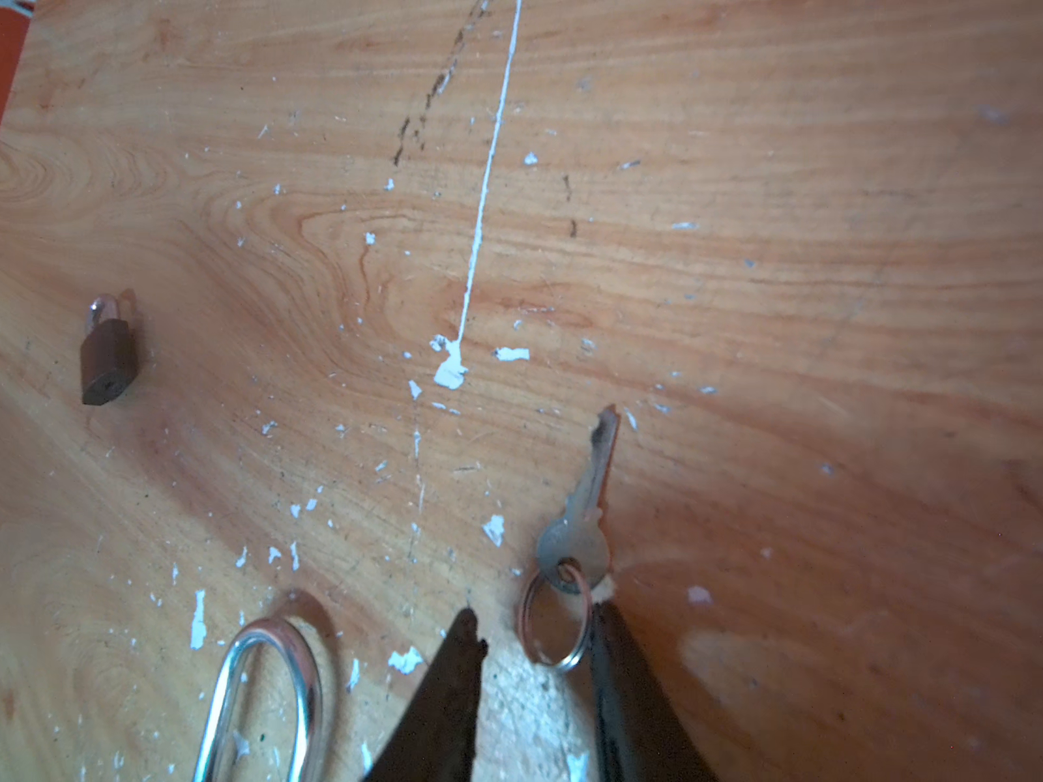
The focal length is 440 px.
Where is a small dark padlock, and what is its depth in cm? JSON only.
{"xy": [106, 356], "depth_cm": 21.0}
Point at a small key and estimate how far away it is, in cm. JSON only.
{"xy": [572, 539], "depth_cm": 10.4}
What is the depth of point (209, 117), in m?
0.217
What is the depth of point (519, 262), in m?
0.122
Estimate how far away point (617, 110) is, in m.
0.115
